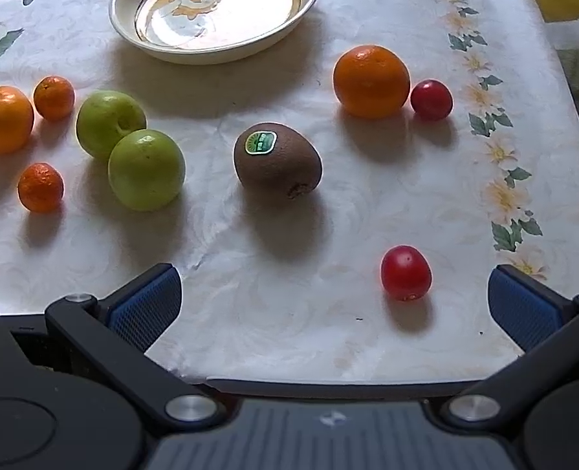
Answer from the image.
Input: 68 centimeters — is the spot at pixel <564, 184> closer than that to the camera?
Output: Yes
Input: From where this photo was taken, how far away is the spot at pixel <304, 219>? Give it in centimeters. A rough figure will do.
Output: Around 32 centimeters.
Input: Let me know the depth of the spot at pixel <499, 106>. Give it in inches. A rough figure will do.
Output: Its depth is about 14 inches.
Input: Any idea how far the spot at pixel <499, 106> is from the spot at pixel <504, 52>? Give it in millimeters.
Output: They're about 69 millimeters apart.
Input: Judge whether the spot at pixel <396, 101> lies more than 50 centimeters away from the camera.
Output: No
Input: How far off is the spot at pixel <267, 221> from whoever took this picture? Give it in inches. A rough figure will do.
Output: That's 12 inches.
